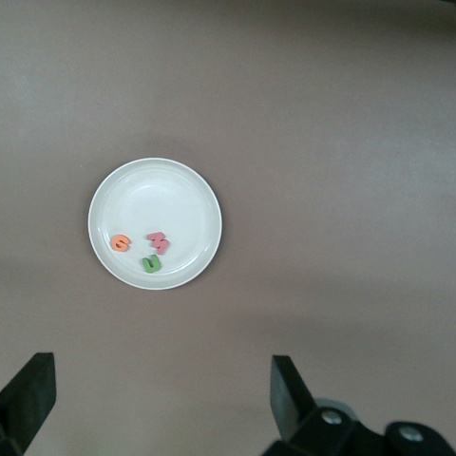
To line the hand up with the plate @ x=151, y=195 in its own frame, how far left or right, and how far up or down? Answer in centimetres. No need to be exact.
4 centimetres to the left, 7 centimetres up

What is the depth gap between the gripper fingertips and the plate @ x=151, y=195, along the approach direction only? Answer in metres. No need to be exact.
Approximately 0.40 metres

